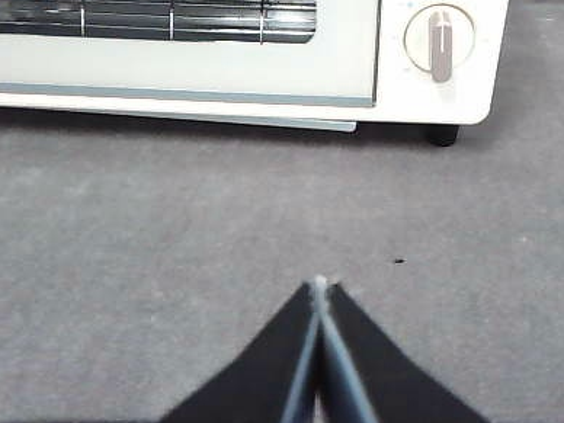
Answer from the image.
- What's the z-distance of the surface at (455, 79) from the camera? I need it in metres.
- That's 0.344 metres.
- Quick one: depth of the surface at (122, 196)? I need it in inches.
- About 14.0 inches.
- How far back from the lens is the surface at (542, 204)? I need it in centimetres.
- I'd say 34.9 centimetres.
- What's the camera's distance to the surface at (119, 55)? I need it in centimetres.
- Roughly 36.3 centimetres from the viewpoint.
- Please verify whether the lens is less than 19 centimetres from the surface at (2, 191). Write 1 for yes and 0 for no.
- 0
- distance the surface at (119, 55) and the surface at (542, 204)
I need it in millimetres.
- Around 245 millimetres, point to point.
